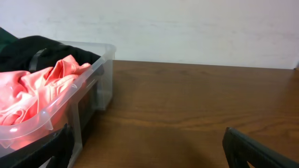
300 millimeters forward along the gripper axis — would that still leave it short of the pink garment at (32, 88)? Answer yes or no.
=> No.
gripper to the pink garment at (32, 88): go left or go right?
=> left
